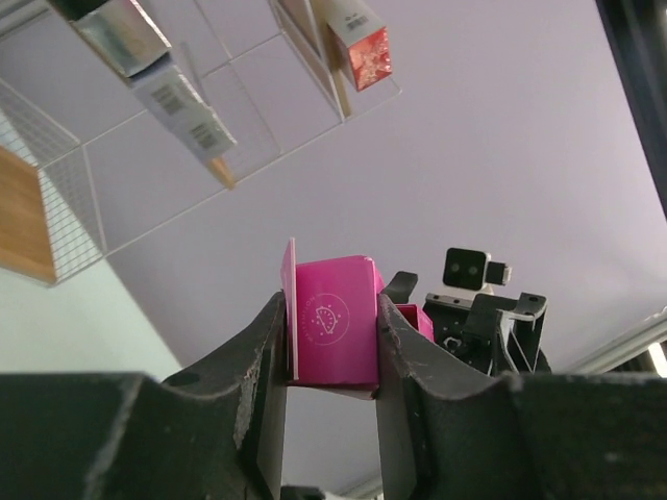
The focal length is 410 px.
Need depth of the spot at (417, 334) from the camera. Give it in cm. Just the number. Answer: 10.2
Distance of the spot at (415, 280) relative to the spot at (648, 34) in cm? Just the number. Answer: 231.1
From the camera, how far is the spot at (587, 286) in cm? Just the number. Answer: 80.3
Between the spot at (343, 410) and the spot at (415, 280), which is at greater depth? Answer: spot at (343, 410)
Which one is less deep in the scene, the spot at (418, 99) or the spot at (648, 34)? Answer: spot at (418, 99)
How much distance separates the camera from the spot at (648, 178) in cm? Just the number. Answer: 77.5
